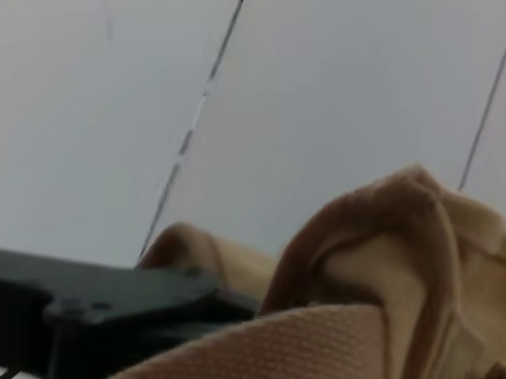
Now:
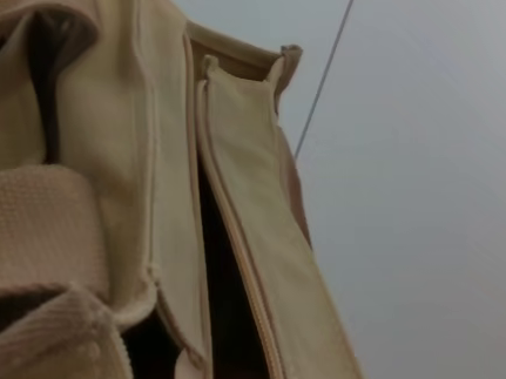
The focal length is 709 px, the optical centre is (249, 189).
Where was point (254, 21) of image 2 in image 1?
[364, 168]
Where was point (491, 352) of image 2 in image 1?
out of view
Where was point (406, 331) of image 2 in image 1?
out of view
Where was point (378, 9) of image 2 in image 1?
[492, 158]
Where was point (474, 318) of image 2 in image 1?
out of view
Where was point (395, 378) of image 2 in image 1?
out of view
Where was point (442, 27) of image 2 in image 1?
out of view
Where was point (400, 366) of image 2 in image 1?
out of view
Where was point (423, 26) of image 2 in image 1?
out of view
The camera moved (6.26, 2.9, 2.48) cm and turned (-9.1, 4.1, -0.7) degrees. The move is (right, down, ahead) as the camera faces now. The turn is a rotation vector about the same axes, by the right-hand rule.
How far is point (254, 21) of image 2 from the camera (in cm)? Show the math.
Same point in image 1: (364, 168)
Lens distortion: small
With the camera's turn undone = (364, 168) rotated by (9.1, -4.1, 0.7) degrees = (315, 56)
Shift in x = 315 - 254 = 61 px
Pixels from centre = 315 - 249 = 66 px
Depth = (focal length * move right - pixels from centre * move ahead) / shift = (709 * 6.26 - 66 * 2.48) / 61 = (4438.34 - 163.68) / 61 = 4274.66 / 61 = 70.1 cm
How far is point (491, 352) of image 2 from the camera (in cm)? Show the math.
Same point in image 1: out of view, so can't triangulate
Depth ≈ 54.1 cm
